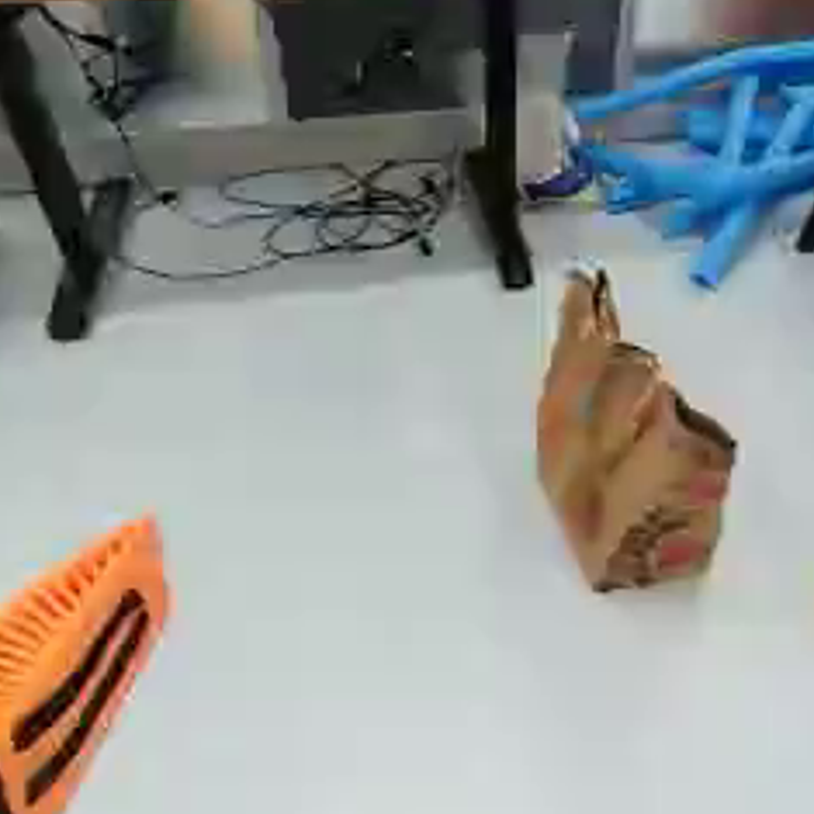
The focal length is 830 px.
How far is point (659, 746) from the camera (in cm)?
101.0
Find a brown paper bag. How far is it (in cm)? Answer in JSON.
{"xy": [632, 469], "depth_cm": 108.4}
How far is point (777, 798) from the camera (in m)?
0.968
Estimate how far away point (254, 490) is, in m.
1.305
